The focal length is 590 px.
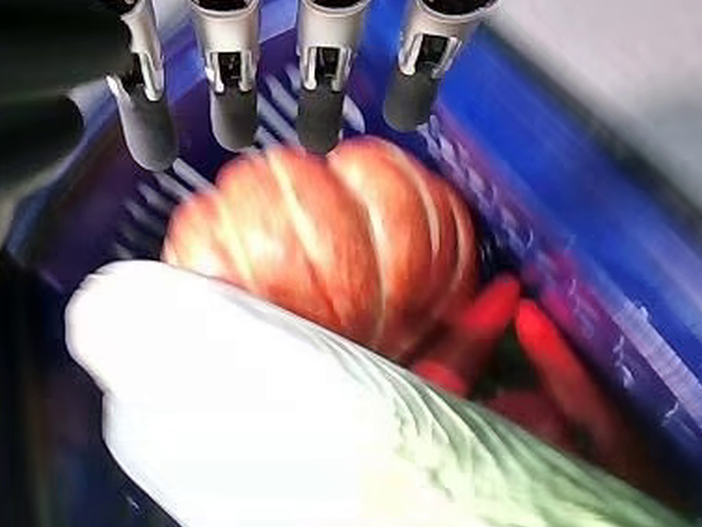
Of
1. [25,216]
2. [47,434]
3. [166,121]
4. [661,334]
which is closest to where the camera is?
[166,121]

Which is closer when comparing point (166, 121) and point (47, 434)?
point (166, 121)

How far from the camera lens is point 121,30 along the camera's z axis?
0.063m

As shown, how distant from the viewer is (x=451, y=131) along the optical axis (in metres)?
0.332

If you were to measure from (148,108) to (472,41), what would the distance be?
185 mm

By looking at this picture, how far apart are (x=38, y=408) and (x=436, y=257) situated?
25.5 centimetres

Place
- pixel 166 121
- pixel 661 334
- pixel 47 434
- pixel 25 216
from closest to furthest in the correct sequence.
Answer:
pixel 166 121 < pixel 661 334 < pixel 47 434 < pixel 25 216

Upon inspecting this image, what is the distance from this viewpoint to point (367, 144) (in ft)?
1.321

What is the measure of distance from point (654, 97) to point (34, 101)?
0.731 meters

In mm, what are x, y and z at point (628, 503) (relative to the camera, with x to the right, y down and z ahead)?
(81, 72, 188)

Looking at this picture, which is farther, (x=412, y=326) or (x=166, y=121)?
(x=412, y=326)

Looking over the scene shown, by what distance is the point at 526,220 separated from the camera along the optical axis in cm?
30.6

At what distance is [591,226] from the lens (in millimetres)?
245

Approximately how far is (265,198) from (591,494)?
23.3 centimetres

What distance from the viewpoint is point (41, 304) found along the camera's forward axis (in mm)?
356

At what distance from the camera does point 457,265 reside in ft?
1.333

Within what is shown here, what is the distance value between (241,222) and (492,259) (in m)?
0.185

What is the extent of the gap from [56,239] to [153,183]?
3.10 inches

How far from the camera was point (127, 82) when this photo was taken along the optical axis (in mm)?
133

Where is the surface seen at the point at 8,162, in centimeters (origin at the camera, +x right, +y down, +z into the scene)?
(-3.5, -1.0, 5.6)

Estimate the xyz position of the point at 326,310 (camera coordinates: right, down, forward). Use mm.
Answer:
(-15, 28, 354)

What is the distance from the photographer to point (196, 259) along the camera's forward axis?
35.5 cm

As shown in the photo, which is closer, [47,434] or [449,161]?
[47,434]
